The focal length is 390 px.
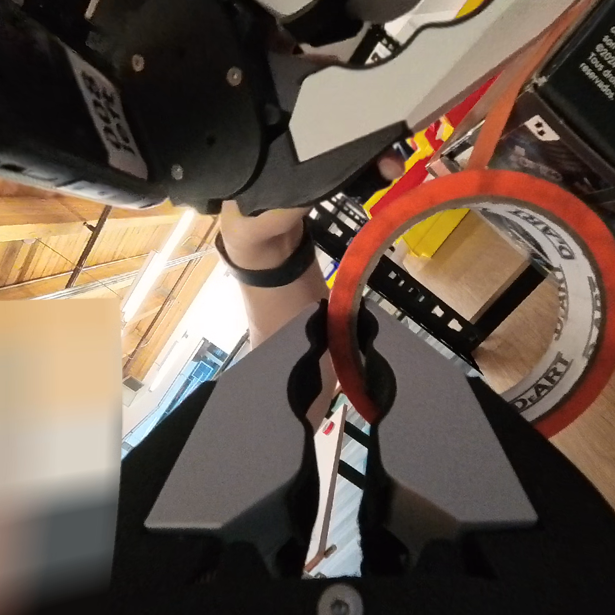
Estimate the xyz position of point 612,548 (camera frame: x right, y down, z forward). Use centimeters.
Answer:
(4.7, 3.7, 5.3)

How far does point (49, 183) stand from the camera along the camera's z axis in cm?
12.9

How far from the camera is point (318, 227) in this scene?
0.450m

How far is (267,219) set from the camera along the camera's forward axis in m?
0.230

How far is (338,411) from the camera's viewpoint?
258.2 cm

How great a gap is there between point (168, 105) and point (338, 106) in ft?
0.222

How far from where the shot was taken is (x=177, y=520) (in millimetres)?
65

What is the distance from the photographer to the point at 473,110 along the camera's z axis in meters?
0.193

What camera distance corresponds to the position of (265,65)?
0.154 m

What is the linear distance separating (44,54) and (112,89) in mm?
42

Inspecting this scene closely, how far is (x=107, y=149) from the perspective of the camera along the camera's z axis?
140mm

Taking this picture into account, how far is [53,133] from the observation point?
11.4 cm

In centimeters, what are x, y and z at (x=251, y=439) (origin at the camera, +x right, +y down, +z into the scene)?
(-1.1, 2.7, 7.9)

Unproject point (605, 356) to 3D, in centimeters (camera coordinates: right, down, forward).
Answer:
(9.8, 1.6, 11.7)

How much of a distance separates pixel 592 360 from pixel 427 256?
3.086ft
